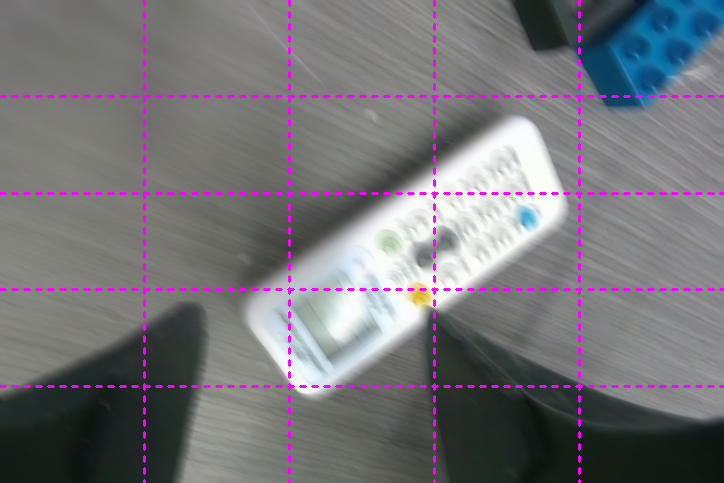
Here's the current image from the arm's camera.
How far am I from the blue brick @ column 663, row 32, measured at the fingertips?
Around 0.185 metres, I'd say.
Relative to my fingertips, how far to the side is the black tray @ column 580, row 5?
Close to 0.105 metres right.
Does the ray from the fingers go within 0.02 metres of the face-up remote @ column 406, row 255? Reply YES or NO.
NO
